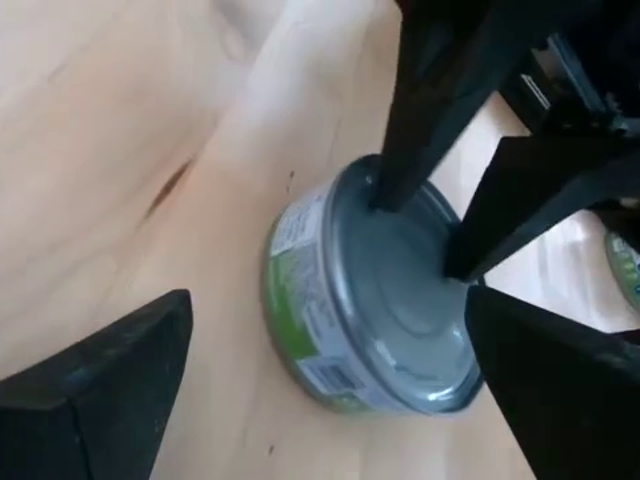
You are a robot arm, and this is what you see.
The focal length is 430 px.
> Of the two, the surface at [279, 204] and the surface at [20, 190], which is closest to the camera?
the surface at [20, 190]
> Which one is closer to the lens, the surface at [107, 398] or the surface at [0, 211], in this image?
the surface at [107, 398]
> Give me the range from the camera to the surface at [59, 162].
0.106 m
